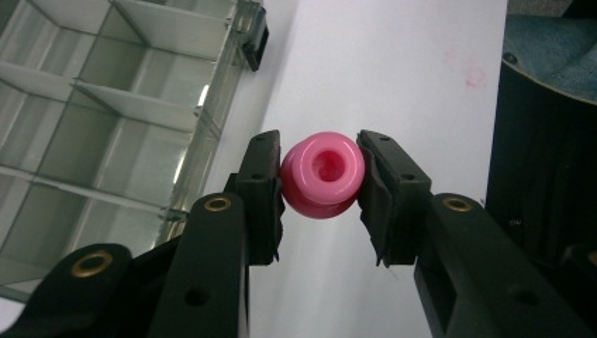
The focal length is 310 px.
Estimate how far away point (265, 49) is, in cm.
19.4
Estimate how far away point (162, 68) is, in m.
0.19
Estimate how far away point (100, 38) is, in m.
0.15
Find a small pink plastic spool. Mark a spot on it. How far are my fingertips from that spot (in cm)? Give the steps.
Where the fingertips would meet: pixel (326, 186), depth ≈ 11.2 cm
Small pink plastic spool: pixel (321, 173), depth ≈ 9.3 cm
Ahead = object depth − fingertip depth = 9.3 − 11.2 = -1.9 cm
Right of the fingertips ≈ -0.3 cm
Down from the fingertips ≈ -0.5 cm
Total distance = √(ahead² + right² + down²) = √((-1.9)² + (-0.3)² + (-0.5)²) = 2.0 cm
